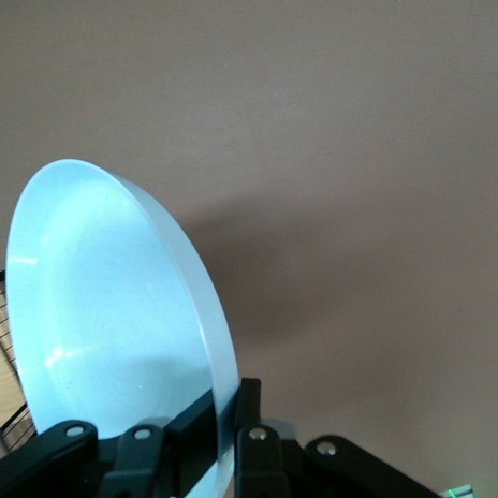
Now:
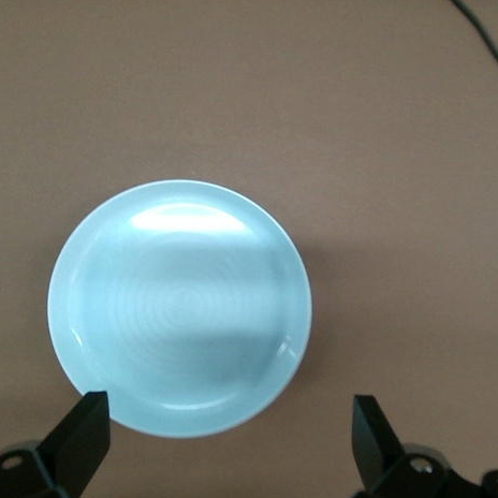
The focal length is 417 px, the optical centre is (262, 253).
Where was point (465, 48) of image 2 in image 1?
out of view
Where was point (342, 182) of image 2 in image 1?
[307, 45]
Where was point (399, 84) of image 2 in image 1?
out of view
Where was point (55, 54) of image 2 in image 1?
[132, 31]
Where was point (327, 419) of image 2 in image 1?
[343, 182]
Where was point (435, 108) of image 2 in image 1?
out of view
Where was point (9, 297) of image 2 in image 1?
[155, 171]
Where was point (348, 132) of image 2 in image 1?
[301, 15]
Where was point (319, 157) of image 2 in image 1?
[289, 35]
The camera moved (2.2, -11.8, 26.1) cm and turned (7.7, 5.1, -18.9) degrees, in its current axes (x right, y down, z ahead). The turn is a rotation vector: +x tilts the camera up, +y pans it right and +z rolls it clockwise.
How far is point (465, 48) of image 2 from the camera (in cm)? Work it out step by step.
In image 1: out of view, so can't triangulate
Depth ≈ 31.4 cm
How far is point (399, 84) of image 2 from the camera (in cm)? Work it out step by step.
In image 1: out of view, so can't triangulate
Depth ≈ 31.2 cm
